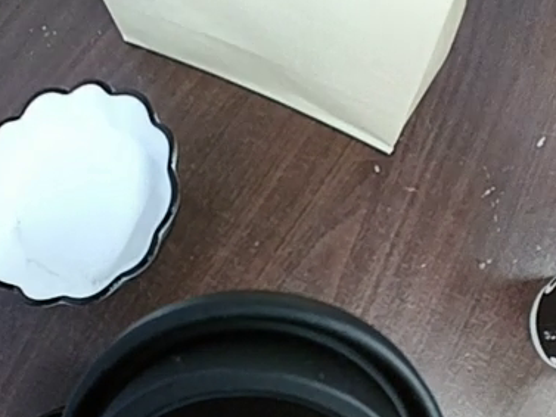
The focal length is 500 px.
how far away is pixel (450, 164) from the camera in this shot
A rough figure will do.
31 cm
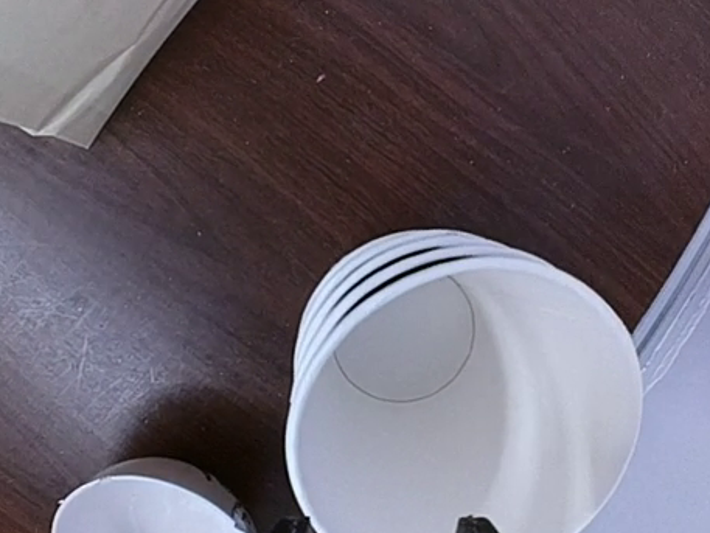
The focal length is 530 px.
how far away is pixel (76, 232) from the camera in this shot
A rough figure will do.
27 cm
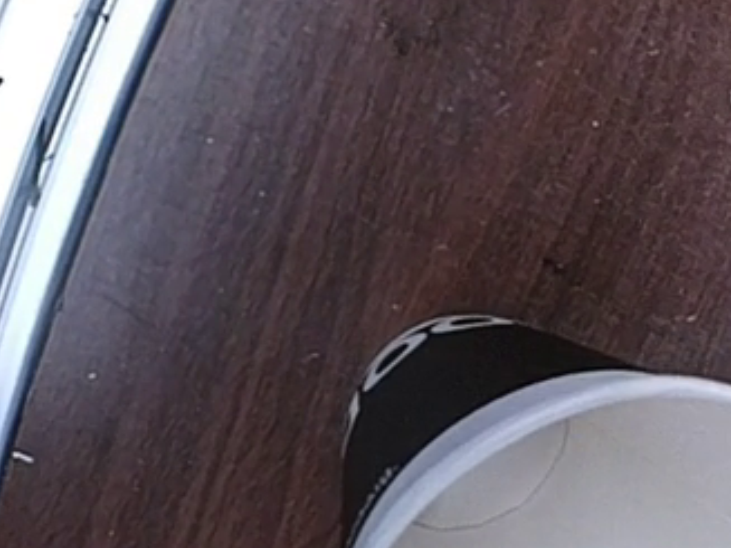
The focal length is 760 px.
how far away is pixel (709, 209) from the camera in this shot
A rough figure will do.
21 cm
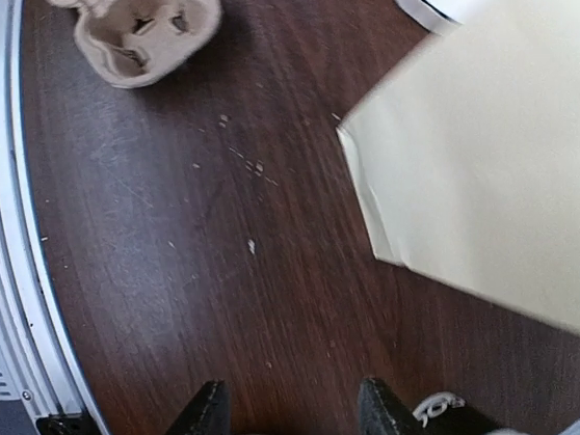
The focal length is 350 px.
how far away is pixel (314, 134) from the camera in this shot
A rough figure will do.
28 cm
